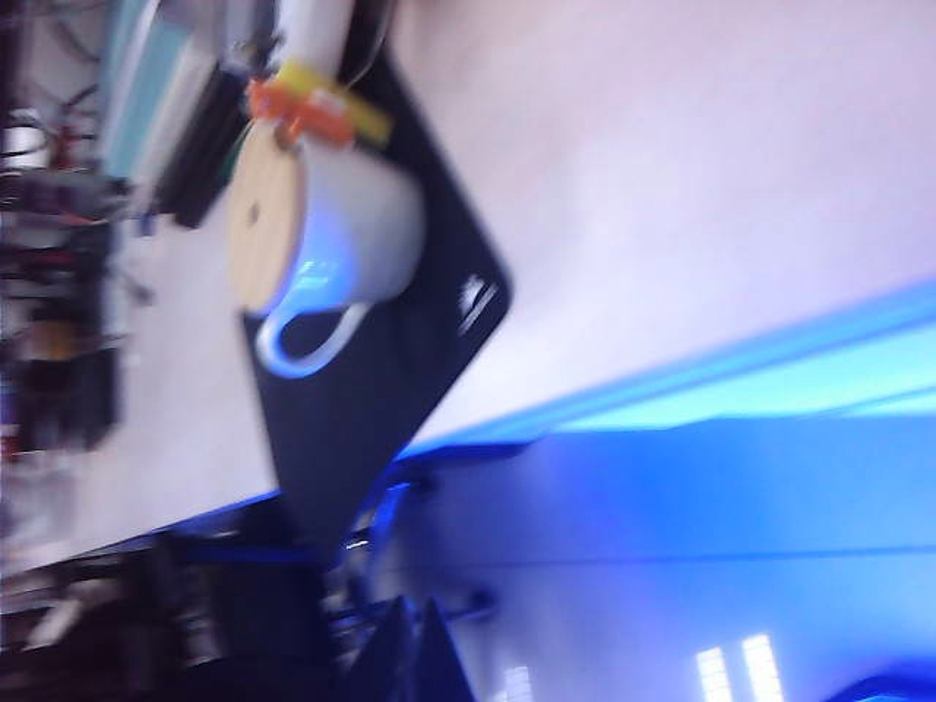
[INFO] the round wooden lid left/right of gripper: Left.
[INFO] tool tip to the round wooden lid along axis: 26.0 centimetres.
